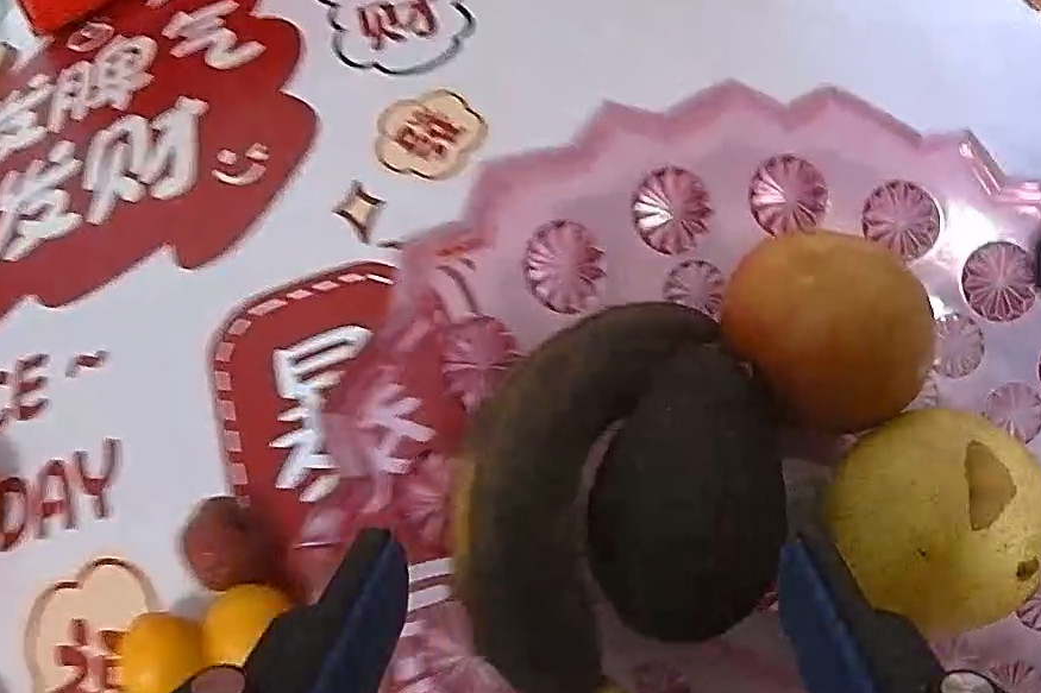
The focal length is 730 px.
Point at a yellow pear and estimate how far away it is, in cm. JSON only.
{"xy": [939, 517], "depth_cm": 17.4}
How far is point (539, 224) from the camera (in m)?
0.223
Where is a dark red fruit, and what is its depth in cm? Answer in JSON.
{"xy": [220, 546], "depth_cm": 20.8}
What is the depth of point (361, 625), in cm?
9.3
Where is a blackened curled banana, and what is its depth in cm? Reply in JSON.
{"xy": [527, 504], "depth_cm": 17.8}
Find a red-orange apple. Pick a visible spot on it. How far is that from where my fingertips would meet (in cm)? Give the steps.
Where the fingertips would meet: at (582, 550), depth ≈ 13.1 cm
Red-orange apple: at (826, 336), depth ≈ 19.4 cm
Ahead = object depth - fingertip depth = 19.4 - 13.1 = 6.3 cm
Right of the fingertips ≈ 6.7 cm
Down from the fingertips ≈ -4.1 cm
Straight-line distance = sqrt(ahead^2 + right^2 + down^2) = sqrt(6.3^2 + 6.7^2 + (-4.1)^2) = 10.1 cm
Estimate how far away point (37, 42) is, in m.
0.384
